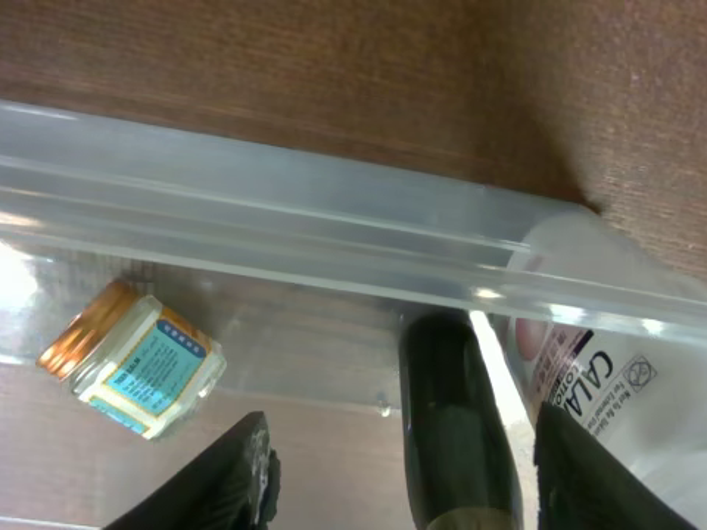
the spot at pixel x=0, y=489 or the spot at pixel x=68, y=111 in front - The spot at pixel x=68, y=111.
nearer the camera, the spot at pixel x=189, y=96 or the spot at pixel x=287, y=508 - The spot at pixel x=189, y=96.
the spot at pixel x=115, y=351 depth (from camera) - 7 inches.
the spot at pixel x=609, y=44 camera distance - 6 inches.
3D dist the spot at pixel x=0, y=489 to the spot at pixel x=68, y=111 - 8 inches.
depth of the spot at pixel x=427, y=145 - 7 inches.
